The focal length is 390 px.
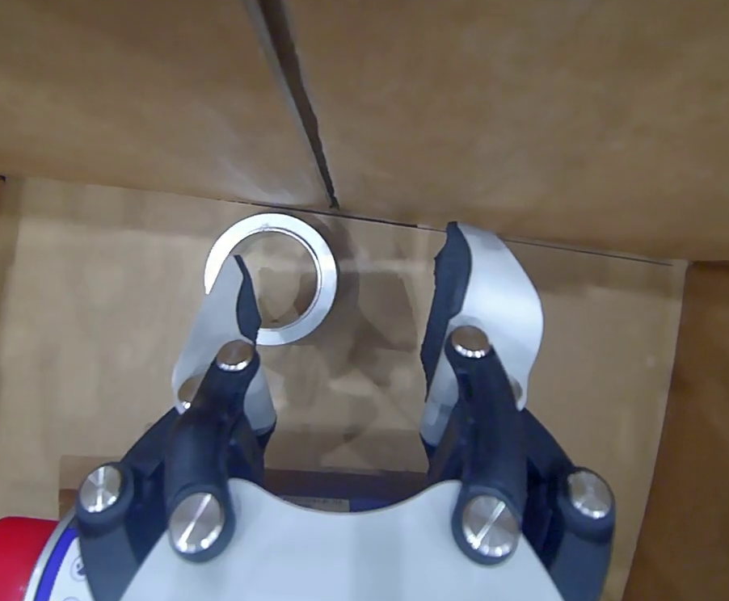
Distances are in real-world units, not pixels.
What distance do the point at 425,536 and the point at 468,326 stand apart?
4.0 centimetres

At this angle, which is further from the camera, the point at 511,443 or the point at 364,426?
the point at 364,426

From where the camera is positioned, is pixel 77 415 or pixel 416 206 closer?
pixel 416 206

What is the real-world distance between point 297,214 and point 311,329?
0.046 m

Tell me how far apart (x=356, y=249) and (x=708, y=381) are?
0.147 meters

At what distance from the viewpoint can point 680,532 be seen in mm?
151

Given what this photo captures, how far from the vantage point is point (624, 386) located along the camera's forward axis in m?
0.160

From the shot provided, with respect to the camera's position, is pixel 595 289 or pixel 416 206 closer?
pixel 416 206

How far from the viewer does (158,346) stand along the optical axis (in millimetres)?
155

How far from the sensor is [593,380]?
160mm

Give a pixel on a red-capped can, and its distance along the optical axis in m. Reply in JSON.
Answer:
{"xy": [6, 571], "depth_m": 0.123}

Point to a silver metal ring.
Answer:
(271, 282)

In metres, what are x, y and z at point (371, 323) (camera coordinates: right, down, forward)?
(0.002, 0.009, 0.155)

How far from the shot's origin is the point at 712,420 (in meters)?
0.143

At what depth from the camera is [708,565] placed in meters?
0.136

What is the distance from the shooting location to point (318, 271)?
0.491 feet

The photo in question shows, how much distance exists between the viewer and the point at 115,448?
16.0 centimetres

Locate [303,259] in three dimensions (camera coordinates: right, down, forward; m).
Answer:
(-0.025, -0.016, 0.152)

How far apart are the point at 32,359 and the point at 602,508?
0.664ft
